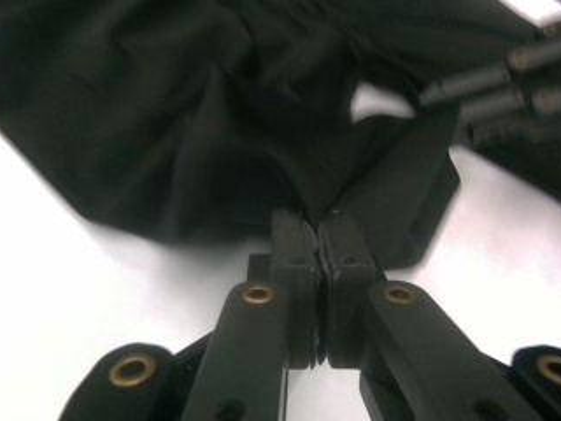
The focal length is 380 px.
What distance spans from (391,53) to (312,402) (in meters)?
0.22

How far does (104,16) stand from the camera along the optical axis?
19.8cm

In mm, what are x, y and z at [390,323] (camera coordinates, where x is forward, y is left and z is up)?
(65, -18, -19)

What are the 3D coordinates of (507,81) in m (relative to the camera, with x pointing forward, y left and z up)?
(0.185, -0.109, 0.062)

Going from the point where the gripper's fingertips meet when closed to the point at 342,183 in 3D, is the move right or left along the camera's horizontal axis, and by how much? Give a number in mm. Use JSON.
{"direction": "right", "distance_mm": 22}

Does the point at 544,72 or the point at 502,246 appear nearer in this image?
the point at 544,72

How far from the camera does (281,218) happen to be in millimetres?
108

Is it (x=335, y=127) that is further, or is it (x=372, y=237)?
(x=335, y=127)

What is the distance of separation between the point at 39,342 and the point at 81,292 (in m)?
0.02

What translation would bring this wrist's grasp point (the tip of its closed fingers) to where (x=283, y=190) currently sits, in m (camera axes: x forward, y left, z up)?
(0.047, 0.005, 0.016)

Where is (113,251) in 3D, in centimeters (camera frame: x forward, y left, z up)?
(15.2, 6.8, -1.7)

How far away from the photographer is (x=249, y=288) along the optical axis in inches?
2.91

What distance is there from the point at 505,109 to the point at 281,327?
16.4 cm

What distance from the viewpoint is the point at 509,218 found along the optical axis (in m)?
0.23

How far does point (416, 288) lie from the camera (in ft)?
0.24

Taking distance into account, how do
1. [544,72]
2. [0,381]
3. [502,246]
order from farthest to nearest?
[502,246], [544,72], [0,381]

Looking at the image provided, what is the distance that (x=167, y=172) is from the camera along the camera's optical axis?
165mm

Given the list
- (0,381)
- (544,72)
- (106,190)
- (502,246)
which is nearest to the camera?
(0,381)

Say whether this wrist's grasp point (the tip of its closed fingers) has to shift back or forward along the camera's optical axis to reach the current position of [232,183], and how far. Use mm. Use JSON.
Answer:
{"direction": "forward", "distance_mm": 38}

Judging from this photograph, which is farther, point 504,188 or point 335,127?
point 504,188

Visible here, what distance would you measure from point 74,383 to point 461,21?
0.36 meters

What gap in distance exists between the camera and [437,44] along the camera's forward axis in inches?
11.35

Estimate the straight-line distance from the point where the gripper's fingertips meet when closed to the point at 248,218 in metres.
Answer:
0.05

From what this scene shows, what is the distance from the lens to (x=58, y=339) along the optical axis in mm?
132

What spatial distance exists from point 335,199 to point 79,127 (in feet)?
0.39

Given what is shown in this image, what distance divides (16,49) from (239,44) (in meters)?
0.11

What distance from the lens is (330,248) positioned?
8.7 centimetres
